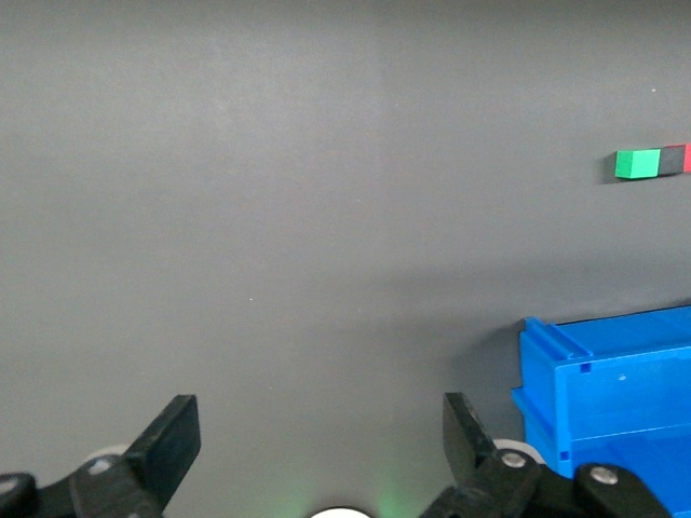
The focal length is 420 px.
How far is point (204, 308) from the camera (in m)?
0.61
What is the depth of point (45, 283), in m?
0.60
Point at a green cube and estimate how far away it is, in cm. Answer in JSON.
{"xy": [641, 162], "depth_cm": 54.3}
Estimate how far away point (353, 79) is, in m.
0.54
